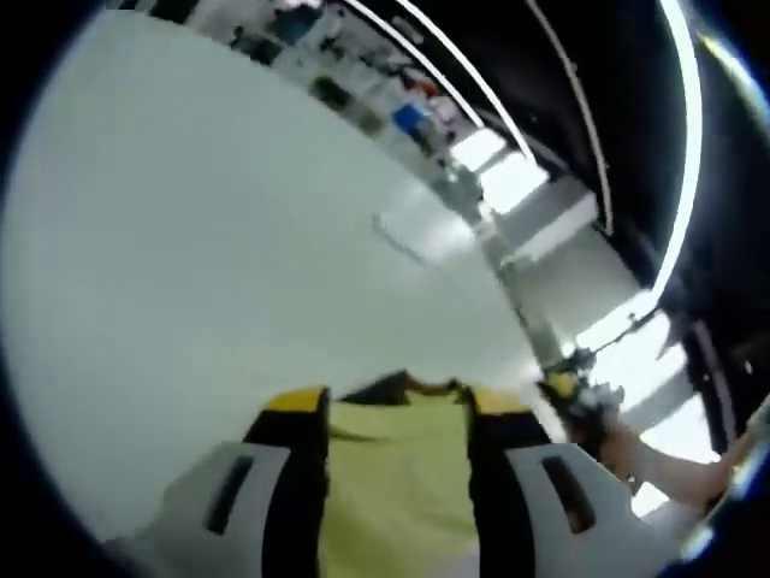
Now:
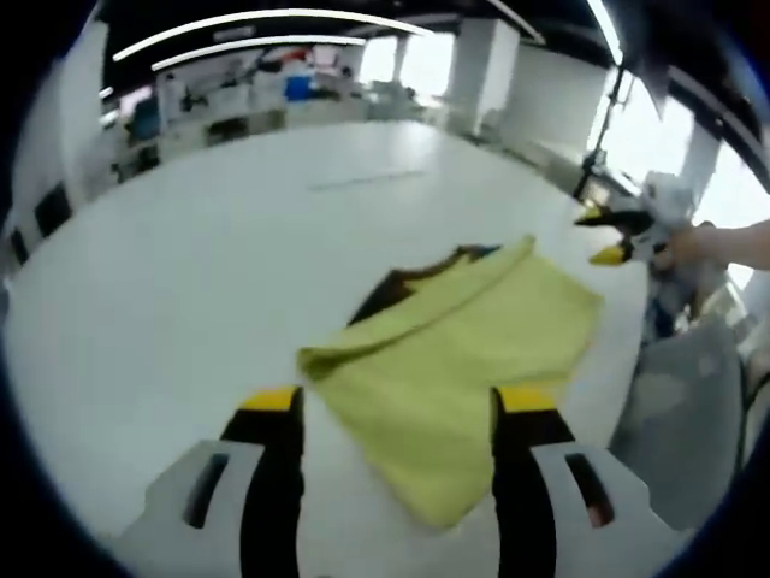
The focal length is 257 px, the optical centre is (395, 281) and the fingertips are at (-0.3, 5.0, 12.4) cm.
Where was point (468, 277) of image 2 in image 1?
[446, 414]
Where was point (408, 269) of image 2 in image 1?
[413, 377]
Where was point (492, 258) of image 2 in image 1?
[468, 408]
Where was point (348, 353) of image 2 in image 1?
[337, 432]
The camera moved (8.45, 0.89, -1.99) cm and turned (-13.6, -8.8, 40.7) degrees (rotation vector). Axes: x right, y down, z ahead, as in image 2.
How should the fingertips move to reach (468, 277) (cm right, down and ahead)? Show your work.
Same point in image 1: (446, 414)
Lens distortion: too large to triangulate
Estimated depth ≈ 30.4 cm
Right of the camera ≈ 8.9 cm
Down from the camera ≈ -0.5 cm
From the fingertips = (right, down, depth) - fingertips = (8.9, -0.5, 30.4) - (-0.3, 5.0, 12.4) = (9.2, -5.5, 18.0) cm
Between the fingers? no
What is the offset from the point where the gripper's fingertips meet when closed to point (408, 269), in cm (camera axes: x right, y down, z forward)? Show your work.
Same point in image 1: (413, 377)
Lens distortion: small
Corrected for the turn = (413, 377) rotated by (13.6, 8.8, -40.7) degrees = (486, 272)
Shift in x = 486 - 408 = 78 px
Pixels from centre = 486 - 395 = 91 px
Depth = (focal length · move right - pixels from centre · move ahead) / shift = (257 · 8.45 - 91 · (-1.99)) / 78 = (2171.65 - (-181.09)) / 78 = 2352.74 / 78 = 30.2 cm
Right of the camera = (x - centre x) · depth / focal length = (408 - 395) · 30.2 / 257 = 1.5 cm
Down from the camera = (y - centre y) · depth / focal length = (269 - 281) · 30.2 / 257 = -1.4 cm
From the fingertips = (right, down, depth) - fingertips = (1.5, -1.4, 30.2) - (-0.3, 5.0, 12.4) = (1.8, -6.4, 17.8) cm
Between the fingers? no
